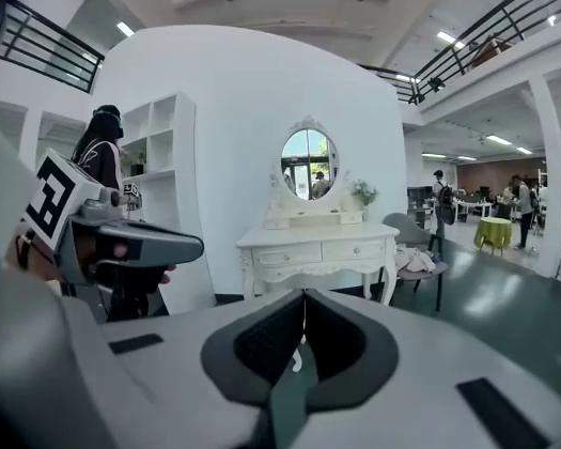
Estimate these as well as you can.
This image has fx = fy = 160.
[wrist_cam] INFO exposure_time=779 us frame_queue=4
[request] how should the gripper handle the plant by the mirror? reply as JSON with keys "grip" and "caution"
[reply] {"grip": "hold it low by its container with light force", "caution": "don't squeeze the leaves or knock the mirror"}
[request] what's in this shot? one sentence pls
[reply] A wide-angle gripper view of a bright indoor space with white furniture against a curved wall, a person holding a device with a black-and-white marker on the left, and people in a work area on the right.
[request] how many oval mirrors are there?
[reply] just one
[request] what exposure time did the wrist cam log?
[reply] The logged exposure time is 779 us.
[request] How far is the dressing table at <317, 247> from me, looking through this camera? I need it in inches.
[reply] 35.7 inches
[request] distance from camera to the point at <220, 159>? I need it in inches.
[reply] 50.4 inches
